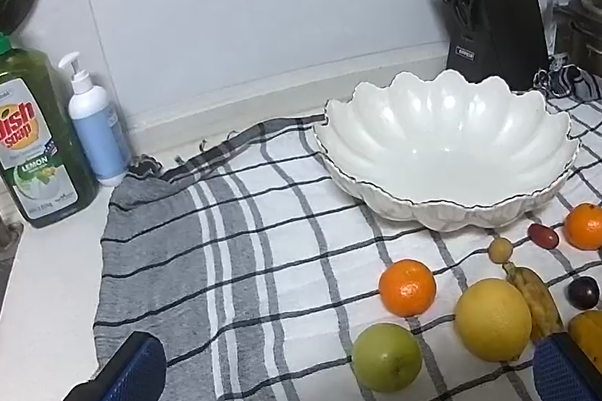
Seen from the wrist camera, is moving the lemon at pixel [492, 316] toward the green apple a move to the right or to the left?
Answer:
Left.
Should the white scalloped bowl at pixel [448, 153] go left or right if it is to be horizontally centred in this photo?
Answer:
Left.
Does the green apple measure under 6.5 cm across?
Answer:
Yes.
